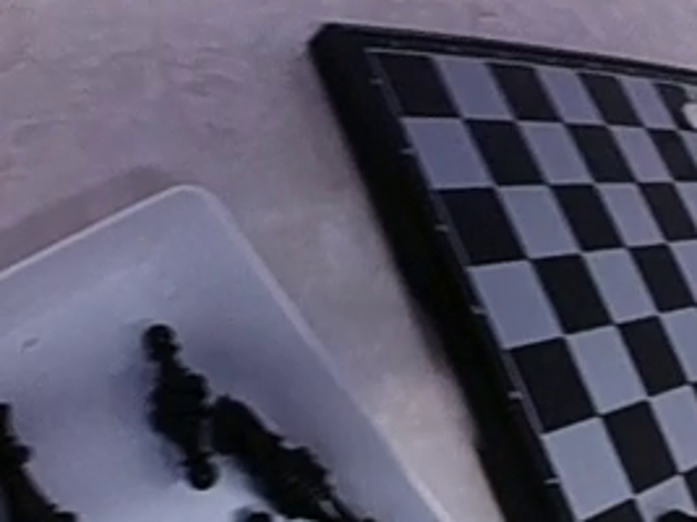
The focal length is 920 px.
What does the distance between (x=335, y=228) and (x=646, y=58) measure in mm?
283

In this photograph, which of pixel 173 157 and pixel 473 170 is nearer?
pixel 173 157

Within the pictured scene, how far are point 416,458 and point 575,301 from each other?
9.6cm

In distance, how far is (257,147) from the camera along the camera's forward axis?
31.6 centimetres

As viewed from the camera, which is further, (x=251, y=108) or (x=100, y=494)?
(x=251, y=108)

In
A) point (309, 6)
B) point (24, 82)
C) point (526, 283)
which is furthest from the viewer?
point (309, 6)

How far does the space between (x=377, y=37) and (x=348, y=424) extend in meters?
0.17

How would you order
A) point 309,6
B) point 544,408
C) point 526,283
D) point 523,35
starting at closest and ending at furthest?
point 544,408, point 526,283, point 309,6, point 523,35

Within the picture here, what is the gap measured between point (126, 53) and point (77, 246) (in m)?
0.11

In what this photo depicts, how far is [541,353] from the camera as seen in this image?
31.5cm

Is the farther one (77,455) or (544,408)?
(544,408)

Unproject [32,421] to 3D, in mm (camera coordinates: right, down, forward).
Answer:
(-82, 39, 226)

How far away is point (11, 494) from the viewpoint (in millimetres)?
204

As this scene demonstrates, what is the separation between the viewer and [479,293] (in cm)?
31.4

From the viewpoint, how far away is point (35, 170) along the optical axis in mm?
265

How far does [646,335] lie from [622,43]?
22.2 centimetres

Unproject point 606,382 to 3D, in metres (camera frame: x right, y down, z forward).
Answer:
(0.095, 0.044, 0.327)

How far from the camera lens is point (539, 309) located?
326 millimetres

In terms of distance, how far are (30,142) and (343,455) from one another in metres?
0.13

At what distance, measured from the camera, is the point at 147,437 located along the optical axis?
24.0cm

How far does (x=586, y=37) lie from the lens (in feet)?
1.59

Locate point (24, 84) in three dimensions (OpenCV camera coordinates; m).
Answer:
(-0.102, -0.057, 0.278)

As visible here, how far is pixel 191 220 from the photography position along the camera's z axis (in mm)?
250
